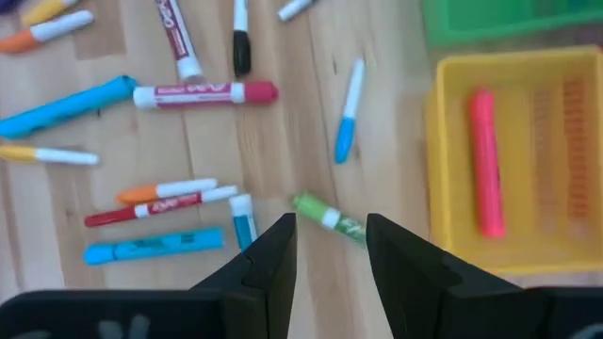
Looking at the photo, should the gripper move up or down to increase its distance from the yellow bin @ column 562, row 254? Up
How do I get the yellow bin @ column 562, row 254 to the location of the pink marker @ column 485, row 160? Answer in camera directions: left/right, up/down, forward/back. Left 4.7 cm; up 7.2 cm; forward 1.9 cm
